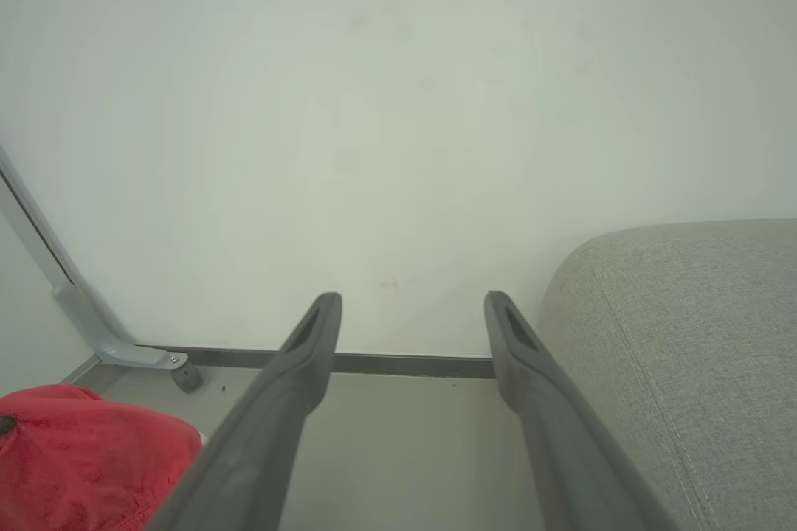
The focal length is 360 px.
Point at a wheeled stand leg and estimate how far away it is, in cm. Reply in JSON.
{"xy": [116, 352], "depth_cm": 71.9}
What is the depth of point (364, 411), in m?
0.649
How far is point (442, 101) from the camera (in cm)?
43.1
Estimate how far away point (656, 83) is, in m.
0.385
